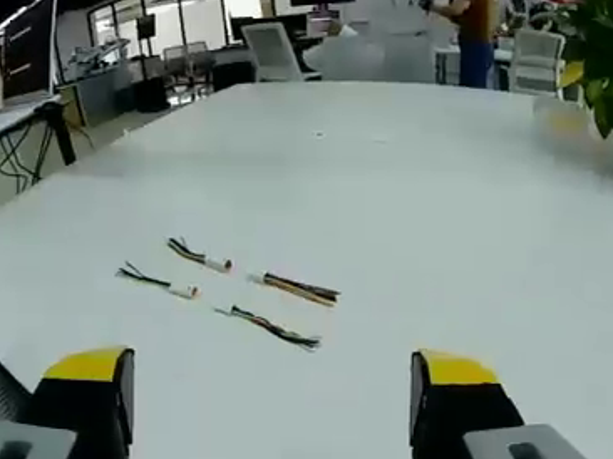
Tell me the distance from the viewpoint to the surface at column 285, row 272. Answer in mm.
320 mm from the camera.
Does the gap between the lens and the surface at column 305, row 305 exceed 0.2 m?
yes
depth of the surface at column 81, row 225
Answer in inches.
Around 16.2 in.
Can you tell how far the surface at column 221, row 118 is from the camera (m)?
It's 0.824 m away.
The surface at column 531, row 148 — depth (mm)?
Its depth is about 549 mm.
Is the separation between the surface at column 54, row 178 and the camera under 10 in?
no
